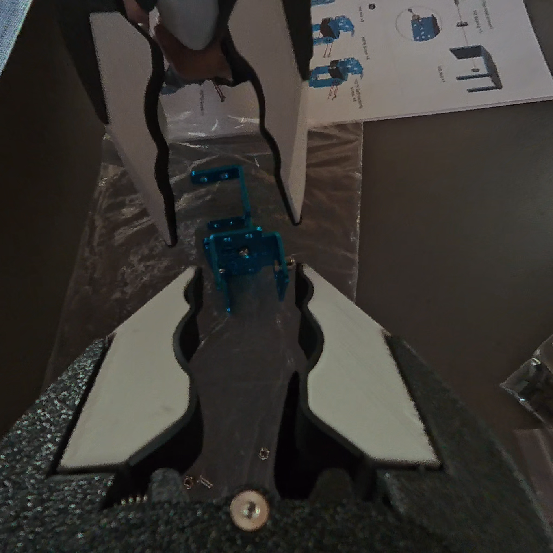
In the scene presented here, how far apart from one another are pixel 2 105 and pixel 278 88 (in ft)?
0.755

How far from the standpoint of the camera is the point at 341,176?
0.224 meters

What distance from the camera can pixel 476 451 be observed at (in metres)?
0.064

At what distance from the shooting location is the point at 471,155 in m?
0.230

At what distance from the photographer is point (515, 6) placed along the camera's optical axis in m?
0.271

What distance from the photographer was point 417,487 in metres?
0.057

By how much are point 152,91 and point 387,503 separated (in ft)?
0.581

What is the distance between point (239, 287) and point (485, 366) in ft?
0.473

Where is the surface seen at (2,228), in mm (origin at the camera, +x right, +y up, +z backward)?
(-183, 31, -209)

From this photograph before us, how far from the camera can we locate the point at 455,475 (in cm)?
6.0

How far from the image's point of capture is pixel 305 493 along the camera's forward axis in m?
0.162

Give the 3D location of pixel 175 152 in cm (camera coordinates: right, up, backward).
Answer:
(-7.1, 8.4, -23.0)

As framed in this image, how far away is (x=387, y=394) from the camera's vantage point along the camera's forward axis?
0.249 ft

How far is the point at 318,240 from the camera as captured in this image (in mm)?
209

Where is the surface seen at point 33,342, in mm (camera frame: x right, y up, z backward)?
(-147, -40, -184)

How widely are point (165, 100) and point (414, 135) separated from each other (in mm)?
177
